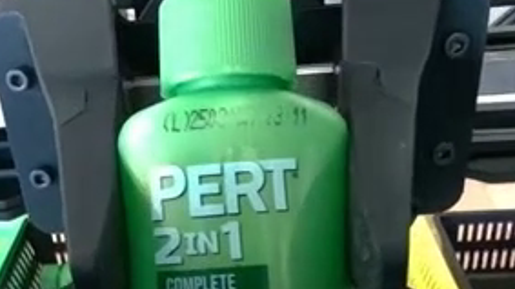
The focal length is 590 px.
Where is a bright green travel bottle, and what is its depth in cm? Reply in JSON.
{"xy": [230, 149], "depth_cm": 8.4}
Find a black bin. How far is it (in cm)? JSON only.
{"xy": [504, 246], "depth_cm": 44.1}
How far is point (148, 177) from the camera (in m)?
0.088
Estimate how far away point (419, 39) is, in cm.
11.1
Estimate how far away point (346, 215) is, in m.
0.088
